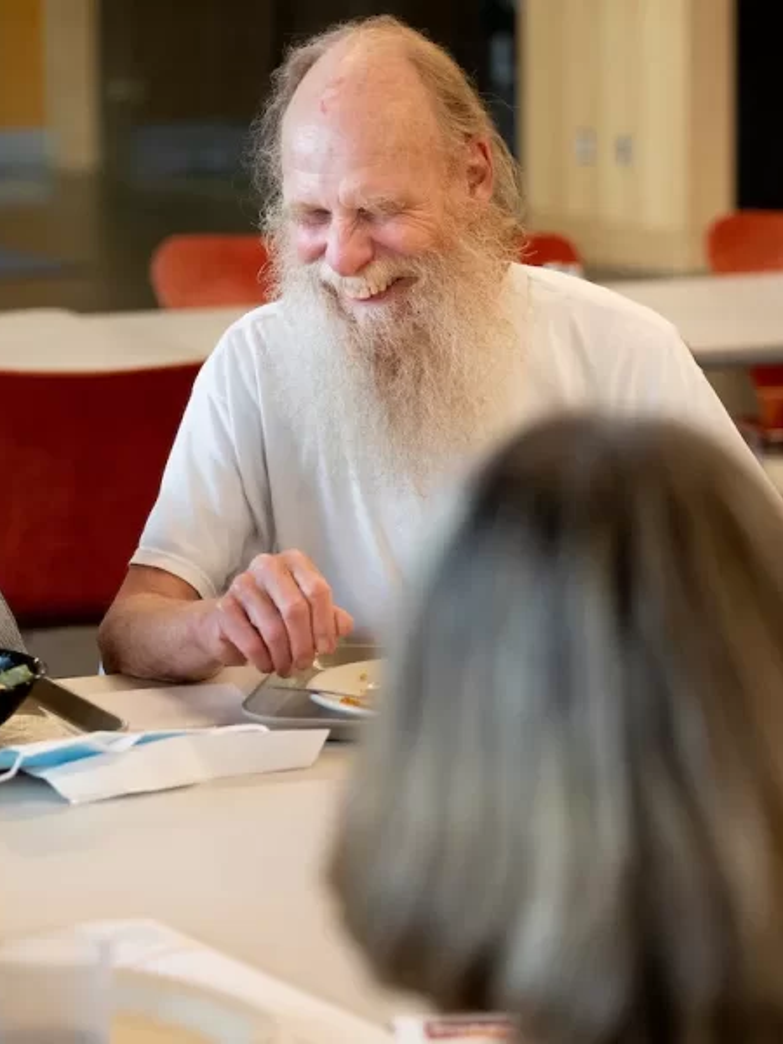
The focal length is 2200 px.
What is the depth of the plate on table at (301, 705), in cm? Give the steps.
Opposite edges: (242, 712), (360, 712)
Physical size ~ 12.2 cm
Size in the image = 360 - 242 = 118 px
Depth = focal length * physical size / size in the image = 2200 * 12.2 / 118 = 227.5 cm
